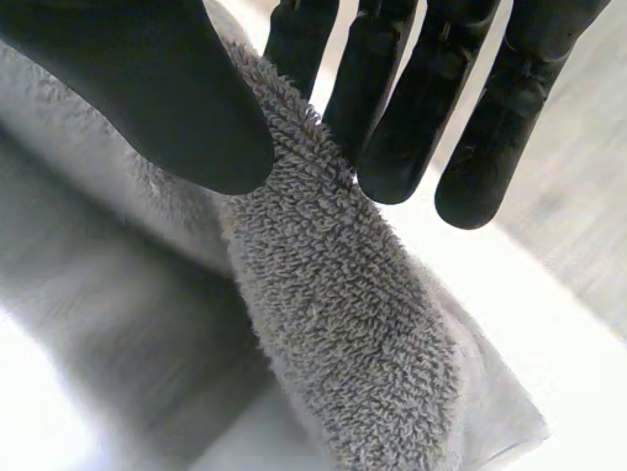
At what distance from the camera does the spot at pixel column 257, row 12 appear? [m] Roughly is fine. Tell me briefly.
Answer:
Around 0.75 metres.
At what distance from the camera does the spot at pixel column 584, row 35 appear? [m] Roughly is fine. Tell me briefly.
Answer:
Around 0.51 metres.
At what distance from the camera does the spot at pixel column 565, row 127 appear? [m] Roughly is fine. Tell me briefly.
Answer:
Around 0.54 metres.
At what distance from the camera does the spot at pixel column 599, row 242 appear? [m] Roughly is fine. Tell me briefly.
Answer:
Around 0.54 metres.
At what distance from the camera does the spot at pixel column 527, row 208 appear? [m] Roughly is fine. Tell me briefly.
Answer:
Around 0.58 metres.
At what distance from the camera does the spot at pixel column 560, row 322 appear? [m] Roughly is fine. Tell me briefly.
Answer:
Around 0.53 metres.
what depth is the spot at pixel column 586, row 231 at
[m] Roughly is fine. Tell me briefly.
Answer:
0.54 metres, roughly.
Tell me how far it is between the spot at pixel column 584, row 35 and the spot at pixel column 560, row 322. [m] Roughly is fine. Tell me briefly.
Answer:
0.31 metres or so.
